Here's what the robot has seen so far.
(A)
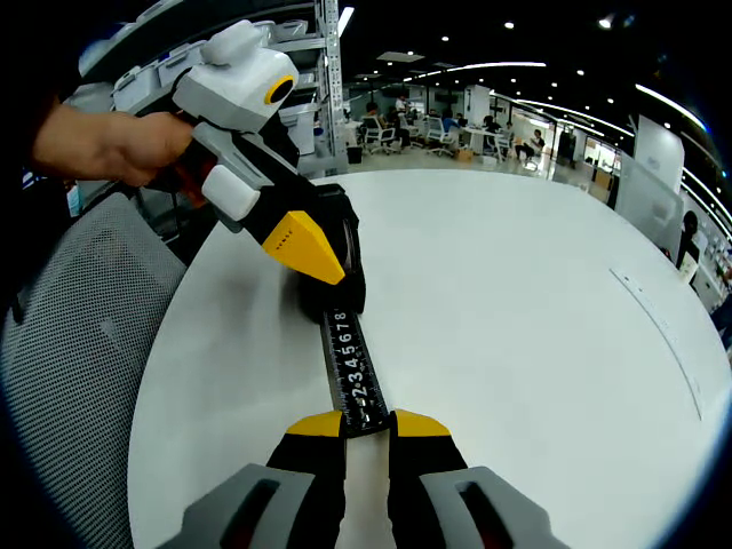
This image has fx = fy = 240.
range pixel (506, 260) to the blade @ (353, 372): 205 millimeters
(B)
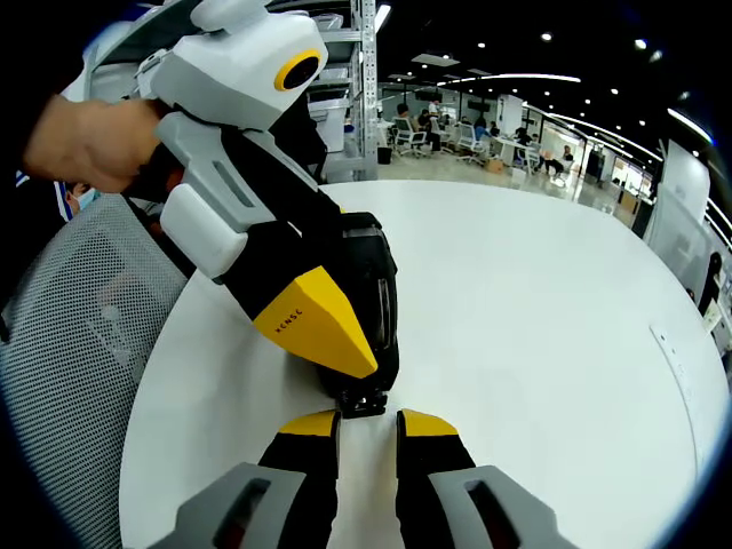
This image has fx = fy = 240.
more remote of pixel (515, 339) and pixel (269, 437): pixel (515, 339)
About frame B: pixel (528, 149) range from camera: 3444 millimeters
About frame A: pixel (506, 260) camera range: 236 millimeters
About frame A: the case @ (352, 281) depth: 172 millimeters
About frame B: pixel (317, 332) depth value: 81 millimeters
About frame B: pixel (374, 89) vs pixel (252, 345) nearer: pixel (252, 345)
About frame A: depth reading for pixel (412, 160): 3658 millimeters
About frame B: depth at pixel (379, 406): 124 millimeters
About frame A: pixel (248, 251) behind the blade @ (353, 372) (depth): 140 millimeters
